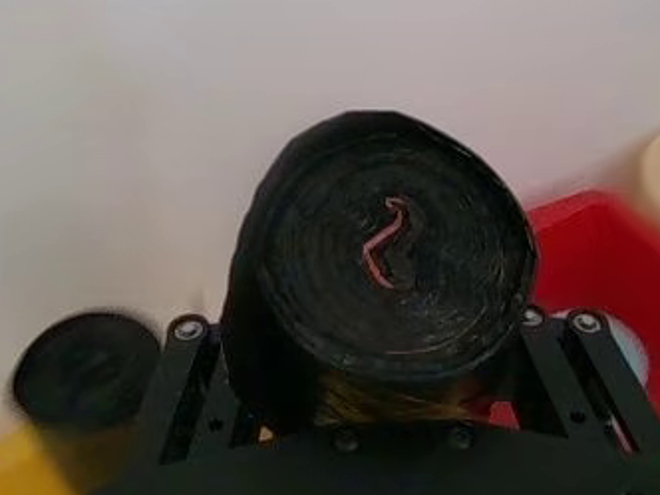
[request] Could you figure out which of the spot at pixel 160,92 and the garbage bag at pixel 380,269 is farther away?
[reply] I'd go with the spot at pixel 160,92.
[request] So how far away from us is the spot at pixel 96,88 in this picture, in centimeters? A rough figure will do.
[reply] 27 cm.
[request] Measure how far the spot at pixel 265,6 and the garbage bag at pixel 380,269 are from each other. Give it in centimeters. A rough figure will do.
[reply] I get 18 cm.
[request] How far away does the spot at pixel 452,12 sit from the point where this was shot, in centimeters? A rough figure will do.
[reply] The camera is 32 cm from the spot at pixel 452,12.
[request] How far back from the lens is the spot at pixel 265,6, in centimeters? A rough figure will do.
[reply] The spot at pixel 265,6 sits about 28 cm away.
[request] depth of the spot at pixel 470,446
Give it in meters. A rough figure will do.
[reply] 0.12 m or so.
